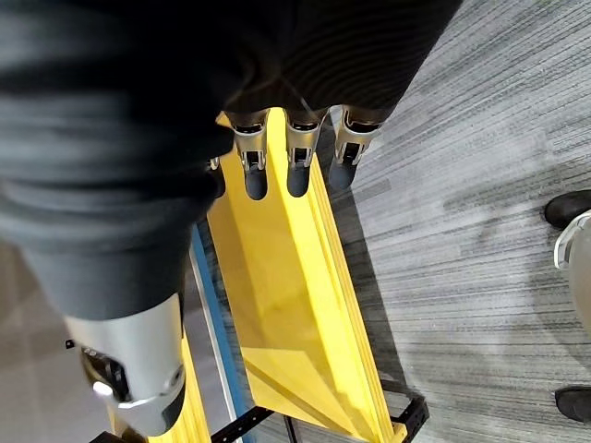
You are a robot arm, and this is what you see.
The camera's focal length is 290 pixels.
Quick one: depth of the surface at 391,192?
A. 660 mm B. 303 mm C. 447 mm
A.
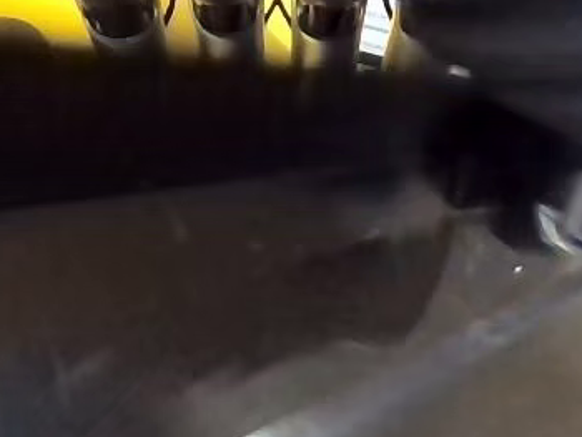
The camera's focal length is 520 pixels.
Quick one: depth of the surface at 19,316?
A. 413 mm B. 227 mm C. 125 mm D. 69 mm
C.
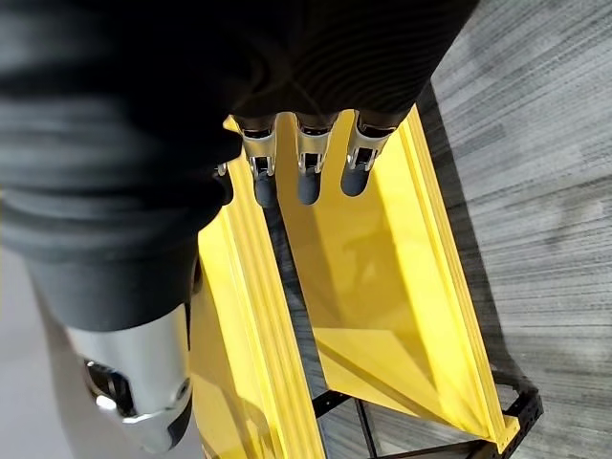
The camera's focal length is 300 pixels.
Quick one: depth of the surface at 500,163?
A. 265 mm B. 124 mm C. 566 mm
C.
